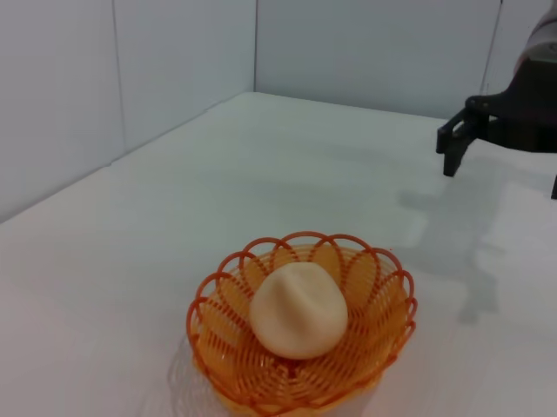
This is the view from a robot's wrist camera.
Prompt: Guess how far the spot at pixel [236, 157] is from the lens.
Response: 67.3cm

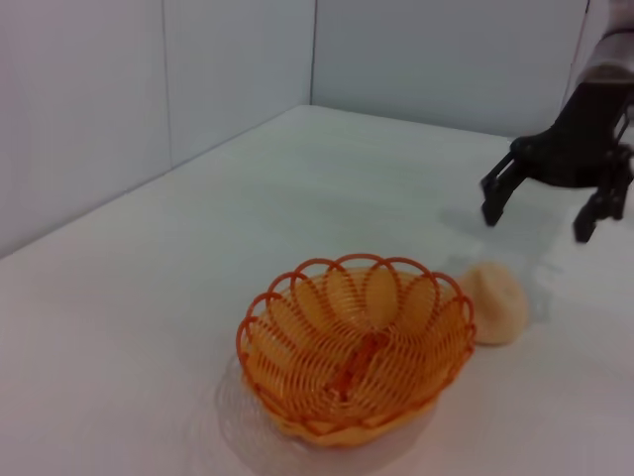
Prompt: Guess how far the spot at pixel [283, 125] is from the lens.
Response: 87.7cm

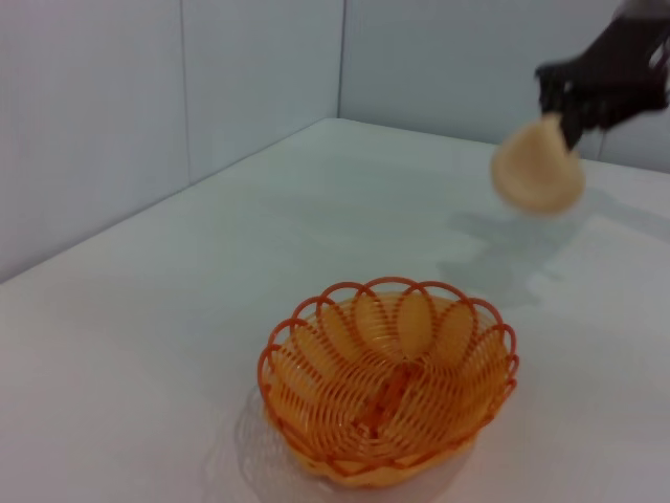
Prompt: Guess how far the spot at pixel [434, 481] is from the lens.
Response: 34.1cm

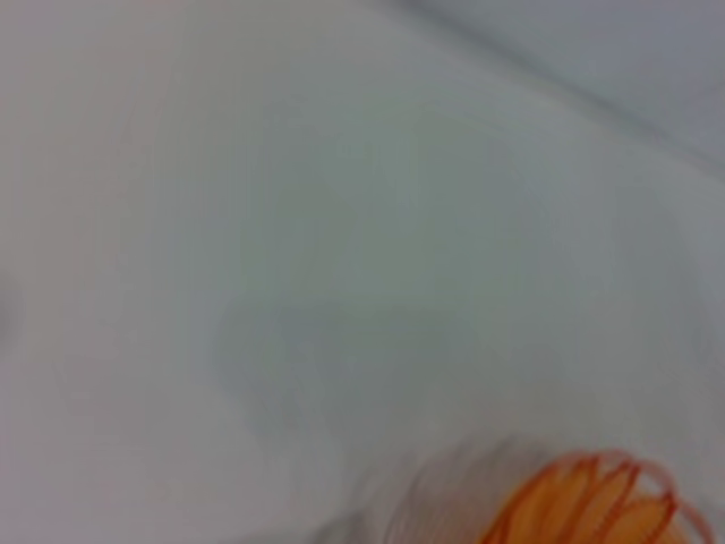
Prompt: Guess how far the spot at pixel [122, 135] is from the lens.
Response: 23.8cm

